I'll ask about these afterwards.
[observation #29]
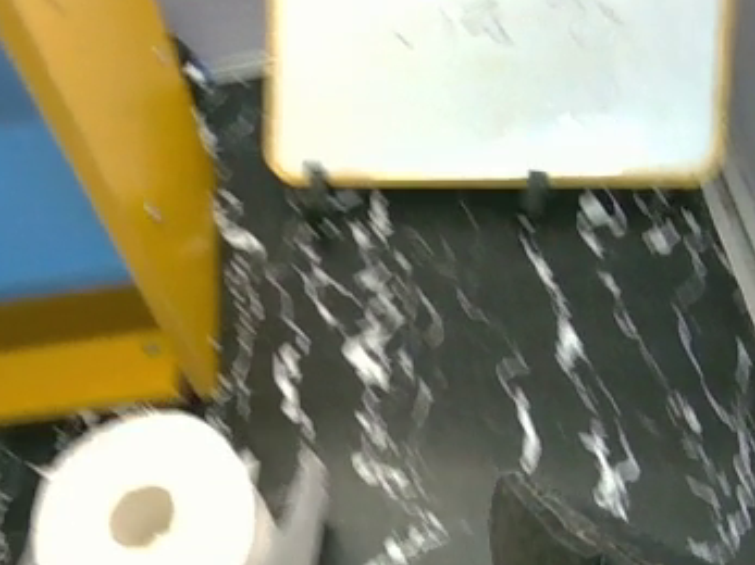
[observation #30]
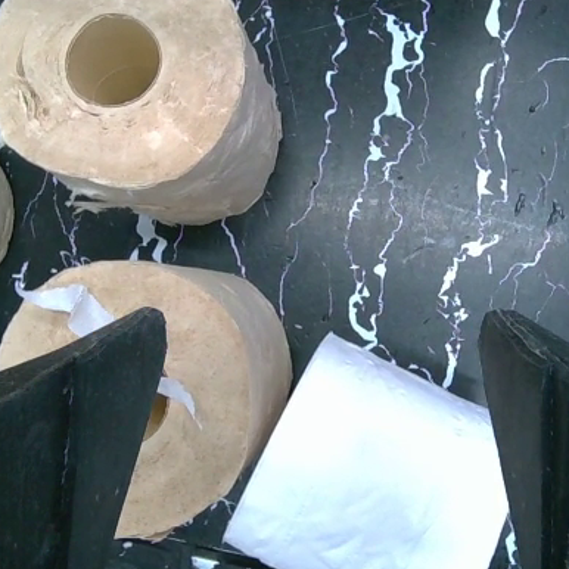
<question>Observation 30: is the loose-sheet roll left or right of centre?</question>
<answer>right</answer>
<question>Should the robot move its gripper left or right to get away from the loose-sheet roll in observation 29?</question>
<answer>right</answer>
